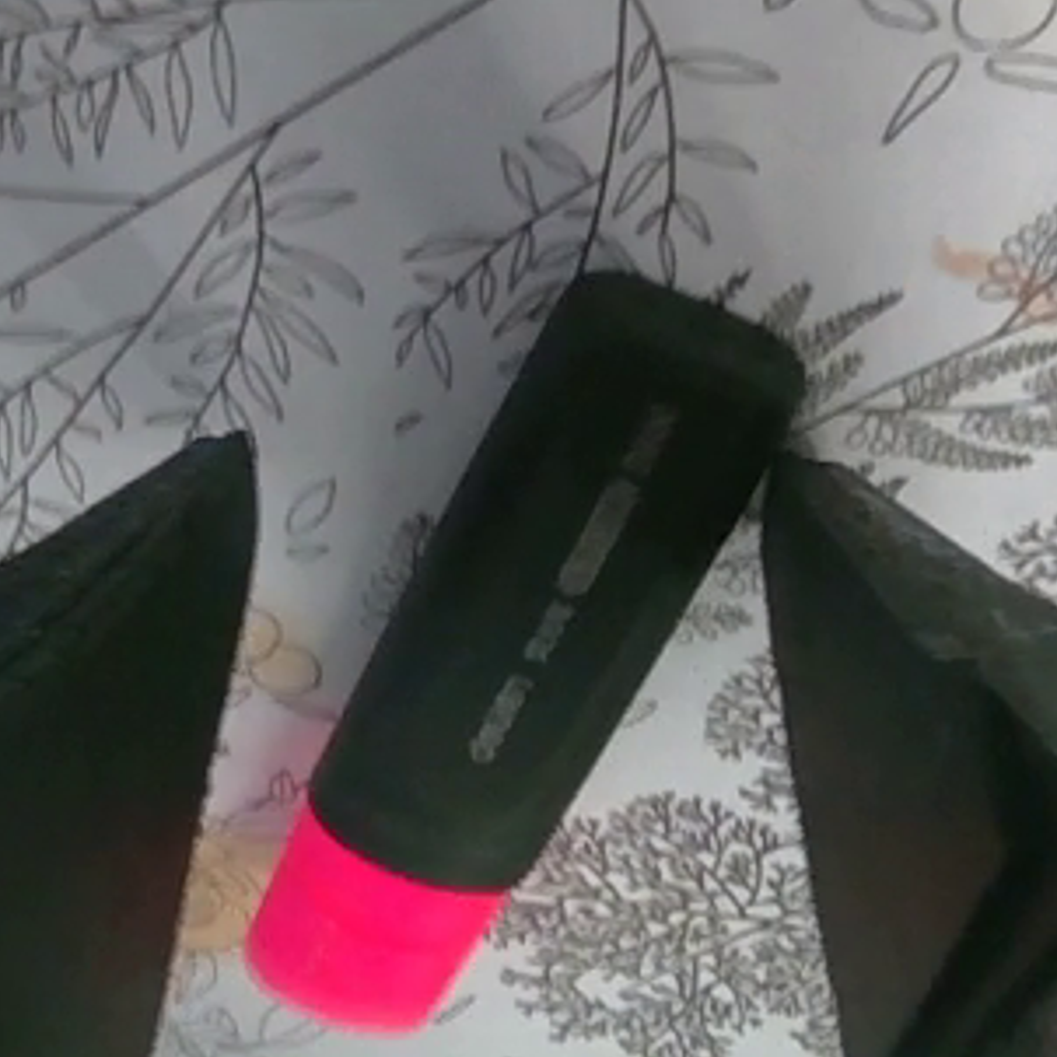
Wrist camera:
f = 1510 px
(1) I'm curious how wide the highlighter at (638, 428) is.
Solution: 0.025 m
